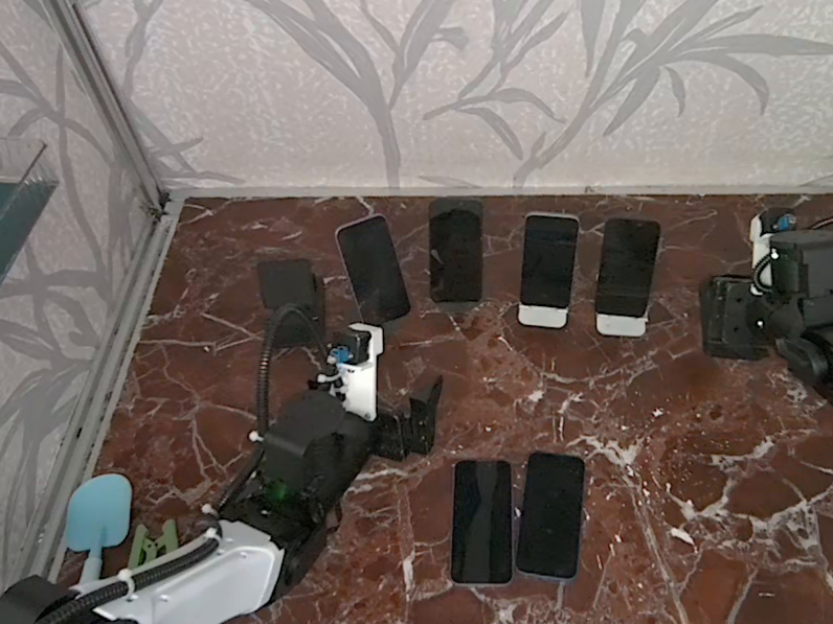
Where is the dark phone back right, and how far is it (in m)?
(625, 299), 1.051 m
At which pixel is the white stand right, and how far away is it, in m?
(608, 324), 1.075 m
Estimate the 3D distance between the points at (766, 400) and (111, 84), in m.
1.004
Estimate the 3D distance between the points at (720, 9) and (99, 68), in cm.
85.9
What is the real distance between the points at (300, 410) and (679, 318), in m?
0.605
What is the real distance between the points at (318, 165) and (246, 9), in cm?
29.2
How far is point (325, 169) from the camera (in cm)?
126.3
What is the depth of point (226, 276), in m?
1.145
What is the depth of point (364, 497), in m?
0.930
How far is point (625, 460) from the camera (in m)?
0.954
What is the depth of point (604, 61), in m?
1.111
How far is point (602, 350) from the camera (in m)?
1.063
